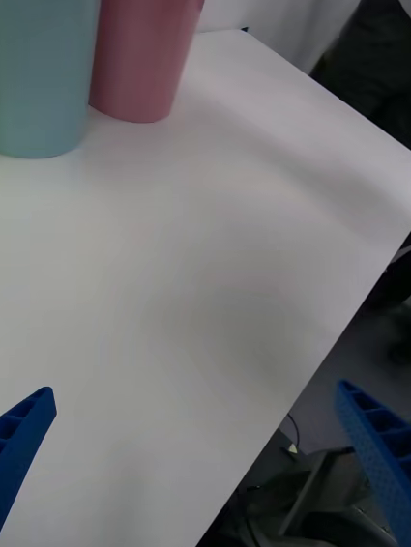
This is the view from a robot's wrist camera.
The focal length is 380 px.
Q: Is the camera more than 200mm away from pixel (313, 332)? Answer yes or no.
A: yes
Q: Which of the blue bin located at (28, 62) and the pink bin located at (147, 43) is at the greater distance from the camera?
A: the pink bin
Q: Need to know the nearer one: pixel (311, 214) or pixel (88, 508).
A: pixel (88, 508)
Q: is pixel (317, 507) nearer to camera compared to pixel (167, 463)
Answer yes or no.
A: no
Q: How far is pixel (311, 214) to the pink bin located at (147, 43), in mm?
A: 323mm
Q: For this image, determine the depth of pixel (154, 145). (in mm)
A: 553mm
